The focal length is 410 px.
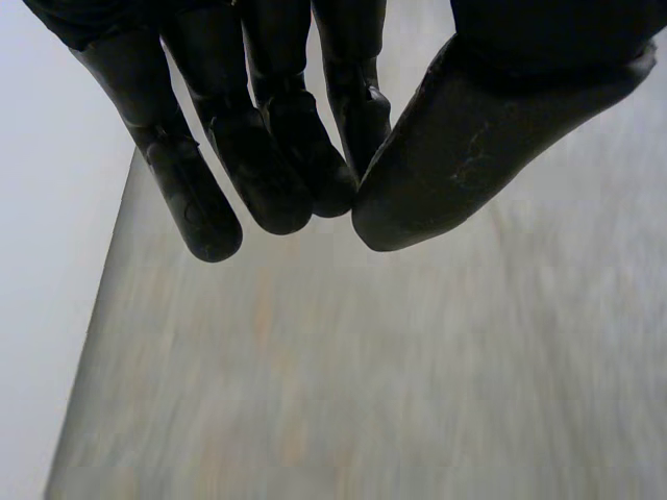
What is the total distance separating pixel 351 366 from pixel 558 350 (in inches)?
10.30

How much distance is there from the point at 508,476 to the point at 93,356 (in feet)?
1.672

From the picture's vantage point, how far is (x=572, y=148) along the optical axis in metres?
0.669

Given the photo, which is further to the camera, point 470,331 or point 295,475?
point 470,331

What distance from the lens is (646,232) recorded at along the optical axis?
59.5 centimetres

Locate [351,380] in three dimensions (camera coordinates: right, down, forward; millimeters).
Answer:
(21, 154, 494)

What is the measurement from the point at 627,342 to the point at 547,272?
0.127m

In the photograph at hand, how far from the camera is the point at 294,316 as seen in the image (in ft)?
1.741

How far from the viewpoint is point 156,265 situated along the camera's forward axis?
567 mm

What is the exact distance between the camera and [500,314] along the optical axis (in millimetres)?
535

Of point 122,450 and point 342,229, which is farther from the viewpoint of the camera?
point 342,229

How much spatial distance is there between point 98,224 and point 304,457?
1.337ft

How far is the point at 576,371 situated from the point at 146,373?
1.736 feet

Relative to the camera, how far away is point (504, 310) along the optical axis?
537 millimetres

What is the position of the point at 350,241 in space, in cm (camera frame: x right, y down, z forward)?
(2.3, -1.7, 58.1)

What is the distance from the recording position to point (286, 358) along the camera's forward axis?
0.506m

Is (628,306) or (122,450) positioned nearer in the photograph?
(122,450)

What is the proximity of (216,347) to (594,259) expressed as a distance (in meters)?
0.530

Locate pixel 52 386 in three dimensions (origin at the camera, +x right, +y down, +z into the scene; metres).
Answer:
(-0.312, 0.148, 0.448)

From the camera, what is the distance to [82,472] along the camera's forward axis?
17.60 inches

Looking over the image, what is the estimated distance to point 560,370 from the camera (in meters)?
0.502
